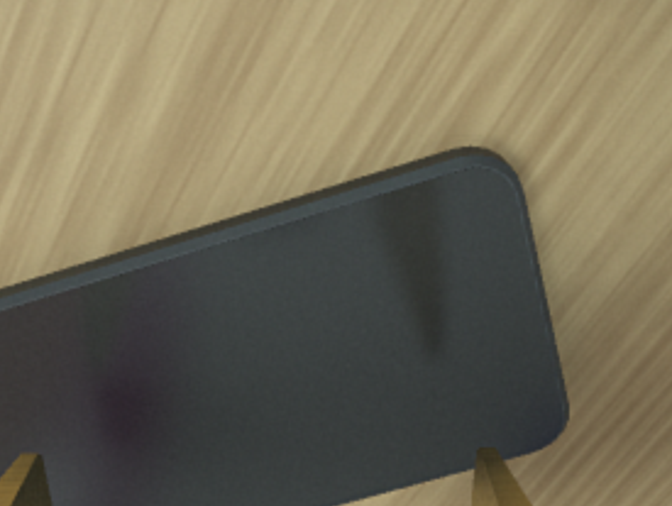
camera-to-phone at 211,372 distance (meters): 0.169
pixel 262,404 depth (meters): 0.174
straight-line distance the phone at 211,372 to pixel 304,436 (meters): 0.026
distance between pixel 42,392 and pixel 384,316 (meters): 0.074
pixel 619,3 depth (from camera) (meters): 0.147
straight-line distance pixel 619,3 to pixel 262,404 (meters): 0.107
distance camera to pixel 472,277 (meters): 0.162
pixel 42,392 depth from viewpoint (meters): 0.169
